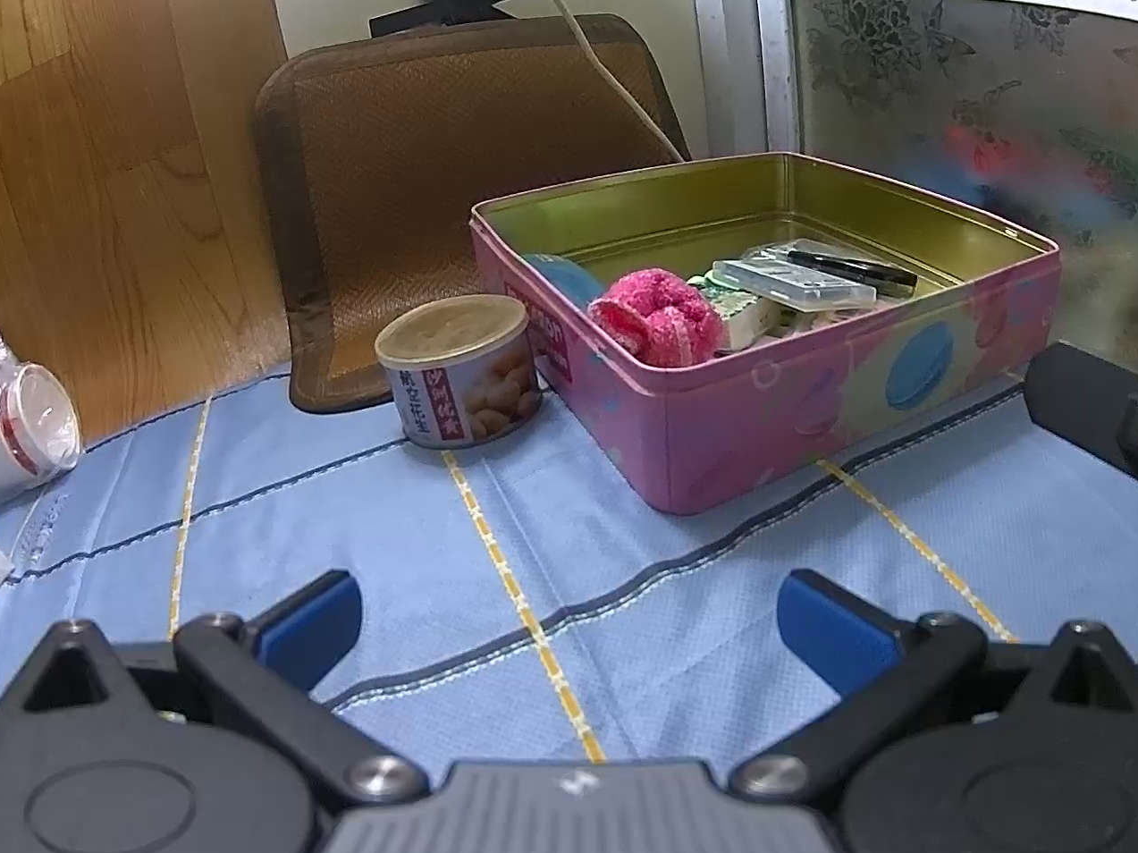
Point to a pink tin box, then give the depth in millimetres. (813, 424), 286 millimeters
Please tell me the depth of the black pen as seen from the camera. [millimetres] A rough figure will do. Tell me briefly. The distance from the camera to the black pen is 380 millimeters.
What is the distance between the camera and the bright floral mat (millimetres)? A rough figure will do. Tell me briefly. No bright floral mat in view, so I can't say.
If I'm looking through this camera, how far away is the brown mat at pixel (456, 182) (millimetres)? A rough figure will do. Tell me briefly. The range from the camera to the brown mat at pixel (456, 182) is 531 millimeters.
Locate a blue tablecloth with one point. (384, 523)
